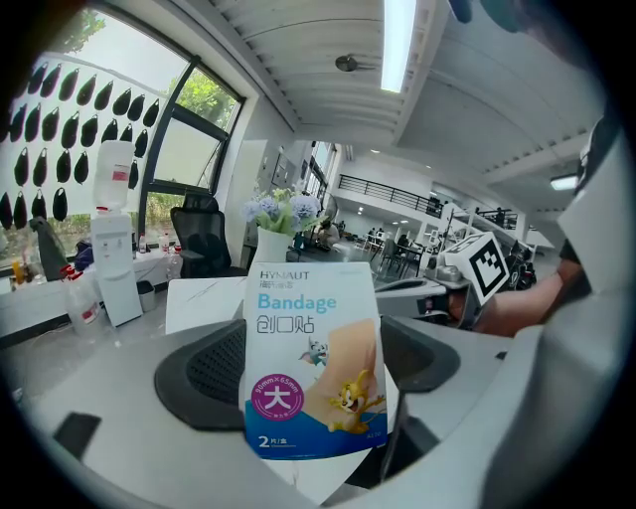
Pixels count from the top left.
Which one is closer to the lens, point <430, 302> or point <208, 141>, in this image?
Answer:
point <430, 302>
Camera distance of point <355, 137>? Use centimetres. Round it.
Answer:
228
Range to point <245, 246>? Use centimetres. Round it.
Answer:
129
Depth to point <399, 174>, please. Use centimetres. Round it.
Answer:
500
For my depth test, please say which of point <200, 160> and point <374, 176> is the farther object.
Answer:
point <374, 176>
